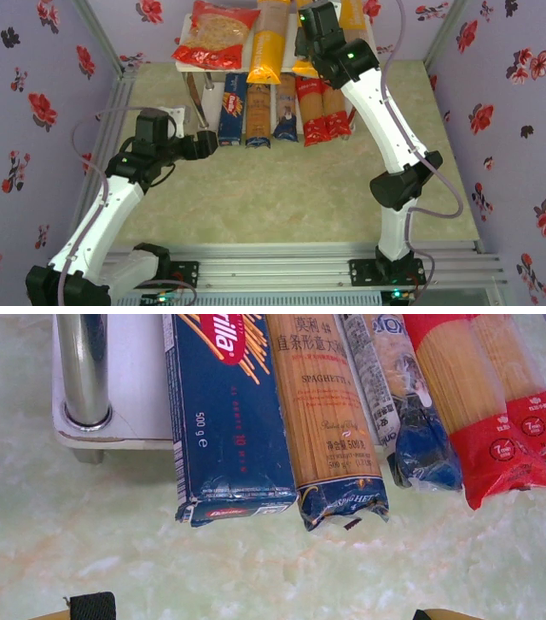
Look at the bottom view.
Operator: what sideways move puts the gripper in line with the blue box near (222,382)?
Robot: It's 25 mm left.
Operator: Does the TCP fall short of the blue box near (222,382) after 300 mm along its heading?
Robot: Nope.
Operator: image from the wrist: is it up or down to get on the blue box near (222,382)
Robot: Needs to go up.
